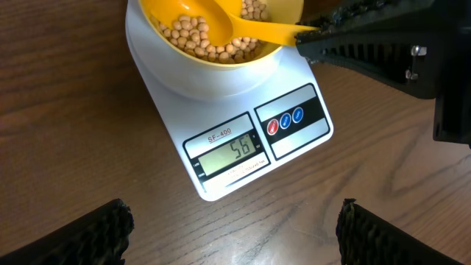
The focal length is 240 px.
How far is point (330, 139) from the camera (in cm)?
26.5
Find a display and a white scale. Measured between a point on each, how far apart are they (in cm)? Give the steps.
Display: pixel (238, 148), depth ≈ 22.6 cm
White scale: pixel (243, 132), depth ≈ 22.6 cm
Difference across the image ≈ 1.5 cm
Depth difference = 22.6 - 22.6 = 0.0 cm
Straight-line distance = √(difference across the image² + depth difference²) = √(1.5² + 0.0²) = 1.5 cm
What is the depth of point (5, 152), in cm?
20.4
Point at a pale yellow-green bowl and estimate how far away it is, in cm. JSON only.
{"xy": [290, 13], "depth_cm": 19.0}
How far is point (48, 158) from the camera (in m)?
0.210
